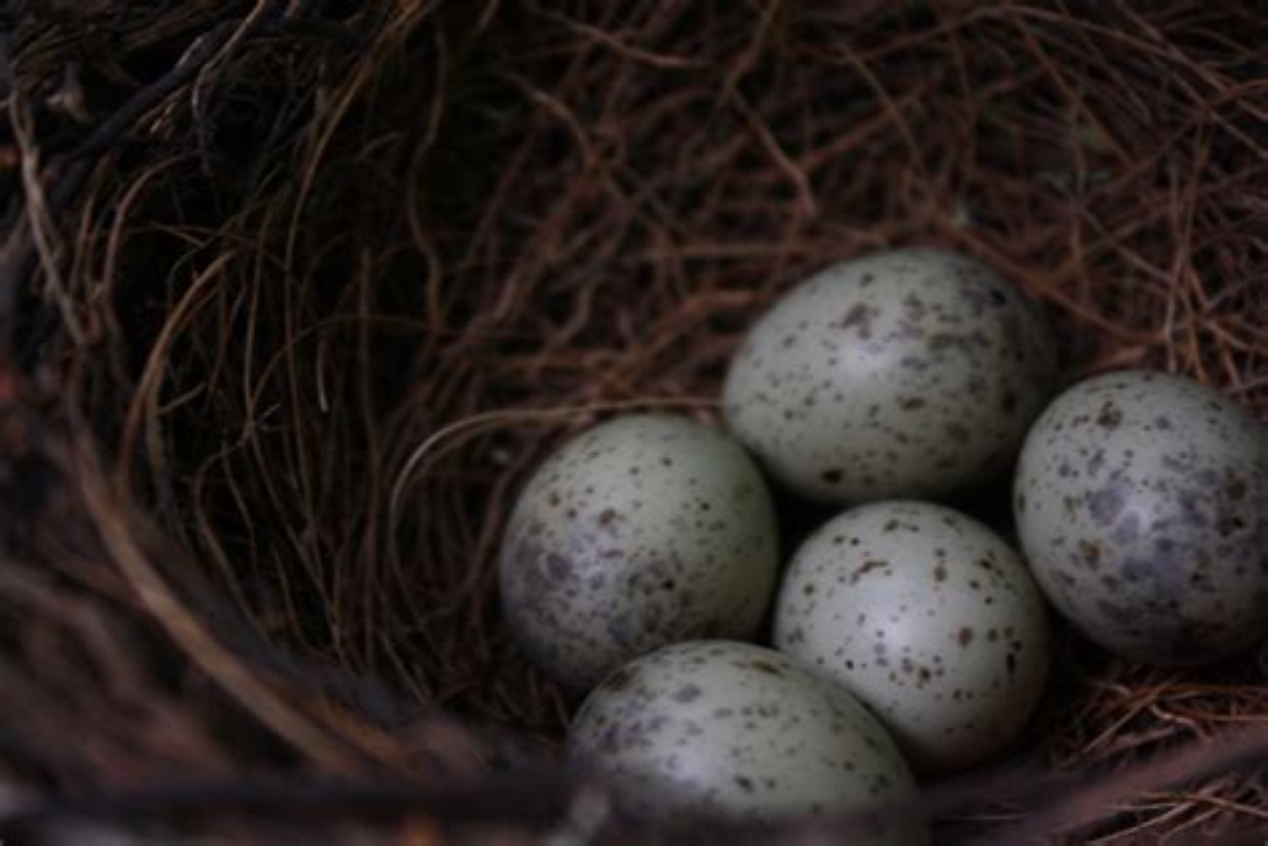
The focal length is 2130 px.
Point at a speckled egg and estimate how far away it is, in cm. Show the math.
Pixel: (892, 378)
Endpoints: (726, 413), (1052, 344)
Size in pixels = sqrt((1052 - 726)^2 + (413 - 344)^2) = 333 px
Actual size: about 2.6 cm
Distance = focal length * actual size / size in pixels = 2130 * 2.6 / 333 = 16.6 cm
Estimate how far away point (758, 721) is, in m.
0.142
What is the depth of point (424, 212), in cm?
18.3
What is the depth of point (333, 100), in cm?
16.5
